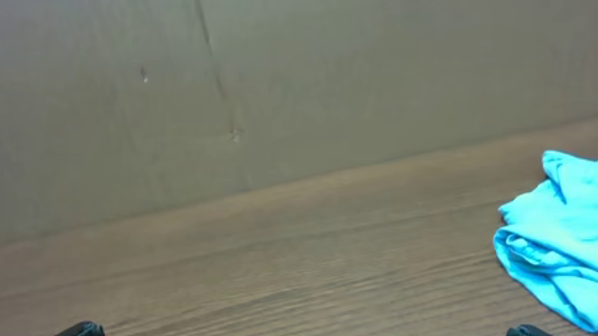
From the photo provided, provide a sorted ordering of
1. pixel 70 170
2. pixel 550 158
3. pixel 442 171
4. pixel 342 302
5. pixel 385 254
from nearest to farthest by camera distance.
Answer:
pixel 342 302 < pixel 385 254 < pixel 550 158 < pixel 442 171 < pixel 70 170

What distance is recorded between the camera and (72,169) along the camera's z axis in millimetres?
643

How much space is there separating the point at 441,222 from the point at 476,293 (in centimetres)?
11.7

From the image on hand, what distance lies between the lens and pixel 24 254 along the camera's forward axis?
0.632m

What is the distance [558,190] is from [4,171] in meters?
0.745

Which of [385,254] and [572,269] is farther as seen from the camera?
[385,254]

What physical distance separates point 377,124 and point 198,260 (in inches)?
12.32

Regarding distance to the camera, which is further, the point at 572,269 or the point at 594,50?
the point at 594,50

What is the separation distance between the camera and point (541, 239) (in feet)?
1.095

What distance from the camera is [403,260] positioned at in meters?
0.407

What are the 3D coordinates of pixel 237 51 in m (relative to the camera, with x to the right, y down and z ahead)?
(-0.083, -0.156, 0.583)

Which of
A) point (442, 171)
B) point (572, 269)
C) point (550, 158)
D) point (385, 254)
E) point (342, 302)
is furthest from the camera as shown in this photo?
point (442, 171)

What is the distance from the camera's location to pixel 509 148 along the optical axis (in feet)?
1.888

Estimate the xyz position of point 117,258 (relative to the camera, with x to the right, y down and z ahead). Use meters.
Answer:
(-0.239, 0.119, 0.554)

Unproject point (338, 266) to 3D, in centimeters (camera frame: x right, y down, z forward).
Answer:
(4.0, 10.0, 42.6)

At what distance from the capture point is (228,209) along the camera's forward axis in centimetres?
60.9

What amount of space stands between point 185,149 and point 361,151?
261 mm

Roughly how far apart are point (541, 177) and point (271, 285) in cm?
33.4

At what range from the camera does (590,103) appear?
606 mm

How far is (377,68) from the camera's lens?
59.0 cm

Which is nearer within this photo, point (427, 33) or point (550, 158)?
point (550, 158)

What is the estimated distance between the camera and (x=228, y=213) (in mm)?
596

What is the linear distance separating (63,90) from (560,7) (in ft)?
2.241
